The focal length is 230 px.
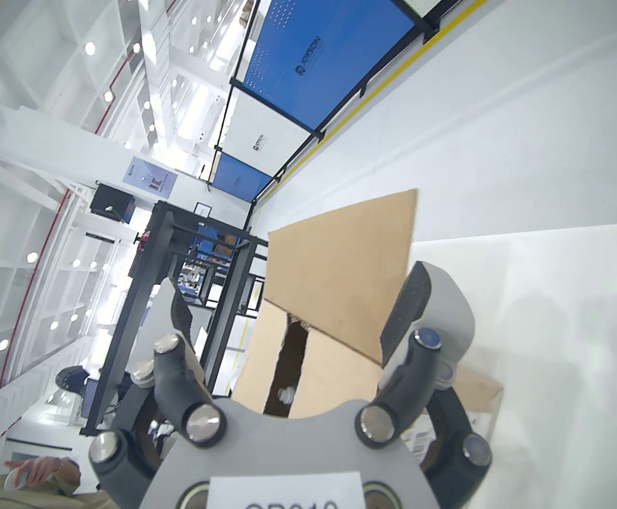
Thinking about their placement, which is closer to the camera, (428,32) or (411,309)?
(411,309)

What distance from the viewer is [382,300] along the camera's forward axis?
15.7 centimetres

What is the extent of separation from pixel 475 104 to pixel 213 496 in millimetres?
1559

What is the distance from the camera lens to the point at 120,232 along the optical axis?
419.5 centimetres

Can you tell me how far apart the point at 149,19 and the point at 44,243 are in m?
4.155

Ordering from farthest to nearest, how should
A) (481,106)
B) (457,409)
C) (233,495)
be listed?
(481,106)
(457,409)
(233,495)

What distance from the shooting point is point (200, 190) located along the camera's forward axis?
3704 millimetres

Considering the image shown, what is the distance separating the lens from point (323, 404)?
0.197m

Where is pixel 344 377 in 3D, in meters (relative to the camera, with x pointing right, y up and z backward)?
(0.035, -0.097, -0.185)

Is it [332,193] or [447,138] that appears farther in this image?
[332,193]

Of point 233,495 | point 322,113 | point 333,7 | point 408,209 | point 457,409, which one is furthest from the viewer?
point 322,113

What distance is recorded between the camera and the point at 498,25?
3.462ft

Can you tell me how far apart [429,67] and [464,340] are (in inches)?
82.32

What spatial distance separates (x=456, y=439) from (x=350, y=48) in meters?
2.576

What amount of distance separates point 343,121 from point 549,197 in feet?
7.164

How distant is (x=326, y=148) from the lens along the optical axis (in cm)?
263.5

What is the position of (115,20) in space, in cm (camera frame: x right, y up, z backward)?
(-305.3, 394.0, -342.6)

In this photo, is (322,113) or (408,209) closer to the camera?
(408,209)

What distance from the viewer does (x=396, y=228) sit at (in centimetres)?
15.0

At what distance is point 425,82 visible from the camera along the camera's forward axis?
145.6 centimetres

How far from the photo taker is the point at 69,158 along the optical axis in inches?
121.70

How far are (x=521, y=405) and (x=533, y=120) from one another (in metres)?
1.128

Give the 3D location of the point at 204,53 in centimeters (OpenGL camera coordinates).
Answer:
(-183.7, 393.5, -429.1)
